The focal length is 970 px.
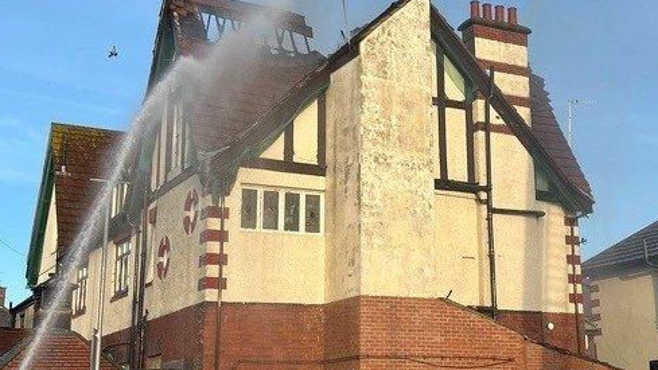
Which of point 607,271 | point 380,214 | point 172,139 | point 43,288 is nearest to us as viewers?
point 380,214

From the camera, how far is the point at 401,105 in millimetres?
22786

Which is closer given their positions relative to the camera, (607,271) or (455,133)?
(455,133)

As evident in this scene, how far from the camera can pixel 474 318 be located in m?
22.6

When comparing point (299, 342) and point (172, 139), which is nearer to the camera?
point (299, 342)

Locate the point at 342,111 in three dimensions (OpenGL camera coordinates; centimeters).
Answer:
(33, 176, -2309)

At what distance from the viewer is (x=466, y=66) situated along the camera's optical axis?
25260 mm

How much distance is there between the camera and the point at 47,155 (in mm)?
40799

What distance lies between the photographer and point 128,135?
32.1 meters

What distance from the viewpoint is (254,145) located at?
22799 millimetres

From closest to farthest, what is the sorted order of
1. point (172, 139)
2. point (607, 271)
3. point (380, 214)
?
point (380, 214) → point (172, 139) → point (607, 271)

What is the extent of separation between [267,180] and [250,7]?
24.6ft

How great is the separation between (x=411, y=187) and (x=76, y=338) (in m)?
8.30

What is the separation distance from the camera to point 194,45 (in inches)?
1053

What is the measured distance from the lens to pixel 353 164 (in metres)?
22.3

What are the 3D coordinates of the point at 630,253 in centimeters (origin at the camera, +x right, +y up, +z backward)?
(1043, -241, -3286)

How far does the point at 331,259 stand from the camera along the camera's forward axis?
22957mm

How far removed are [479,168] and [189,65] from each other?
26.9 ft

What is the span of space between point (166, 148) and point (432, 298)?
912 cm

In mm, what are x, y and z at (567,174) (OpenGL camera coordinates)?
(6779, 293, -27131)

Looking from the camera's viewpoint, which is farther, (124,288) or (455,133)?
(124,288)

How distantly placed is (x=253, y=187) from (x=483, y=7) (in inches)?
373

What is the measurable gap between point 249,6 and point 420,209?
9.35 metres
